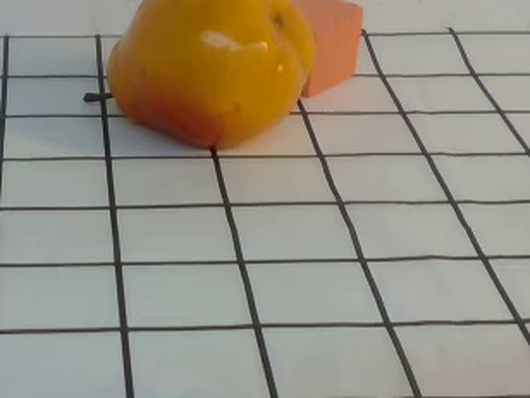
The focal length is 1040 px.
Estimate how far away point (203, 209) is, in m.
0.447
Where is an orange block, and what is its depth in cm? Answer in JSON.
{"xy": [326, 40], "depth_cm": 51.1}
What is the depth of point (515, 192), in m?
0.467
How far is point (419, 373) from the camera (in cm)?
37.1
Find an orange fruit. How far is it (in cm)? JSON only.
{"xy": [210, 50], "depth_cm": 44.4}
